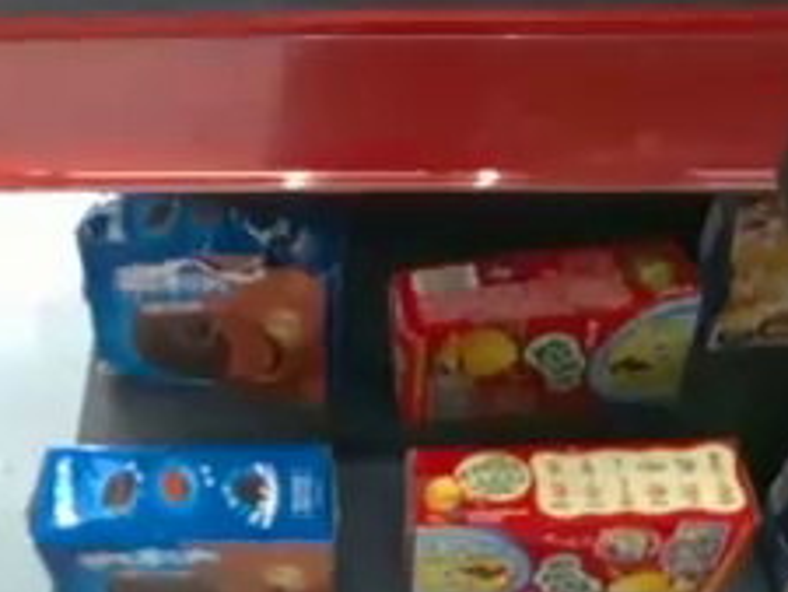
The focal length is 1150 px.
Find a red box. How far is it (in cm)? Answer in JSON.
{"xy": [555, 527], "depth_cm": 49.9}
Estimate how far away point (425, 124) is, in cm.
24.3
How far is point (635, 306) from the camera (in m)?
0.56
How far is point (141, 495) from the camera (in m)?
0.51
